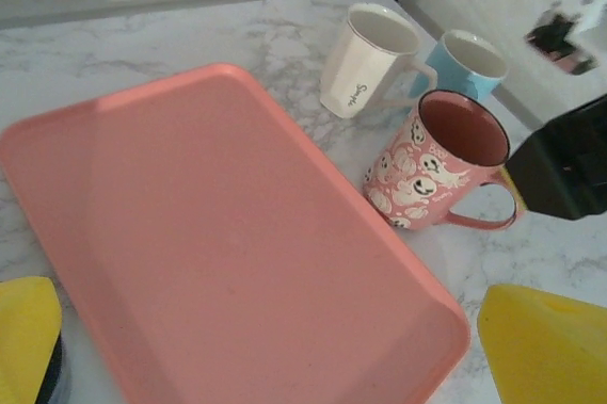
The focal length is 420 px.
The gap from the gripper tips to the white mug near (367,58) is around 36 cm.
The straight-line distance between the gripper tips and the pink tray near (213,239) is 27 cm.
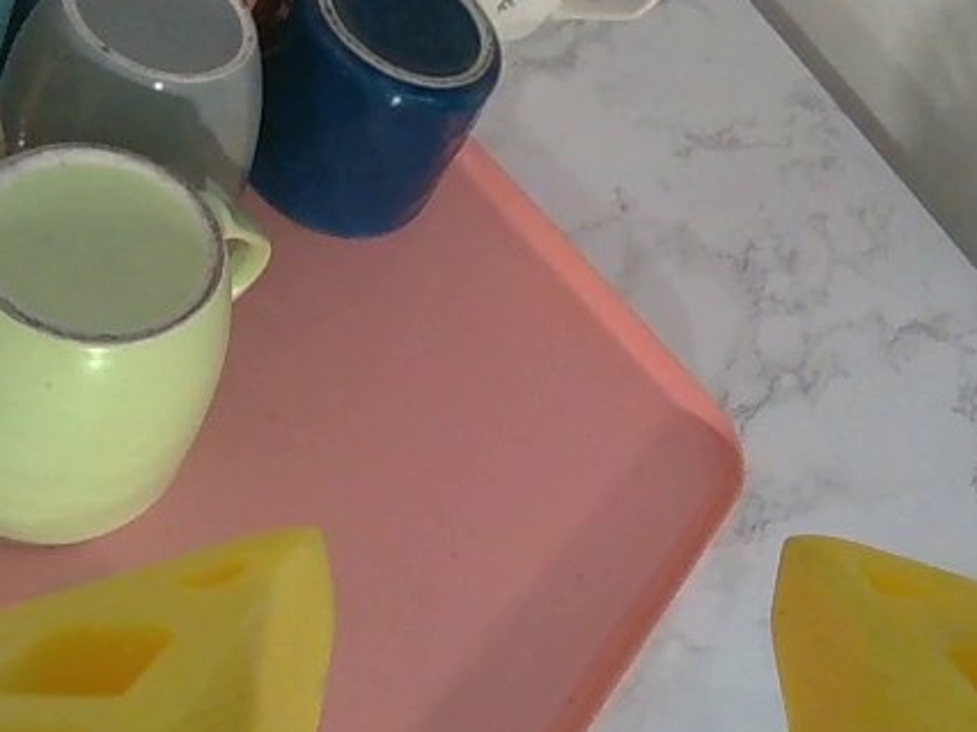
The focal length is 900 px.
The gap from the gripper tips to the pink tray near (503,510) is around 26 cm.
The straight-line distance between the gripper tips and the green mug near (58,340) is 15 cm.
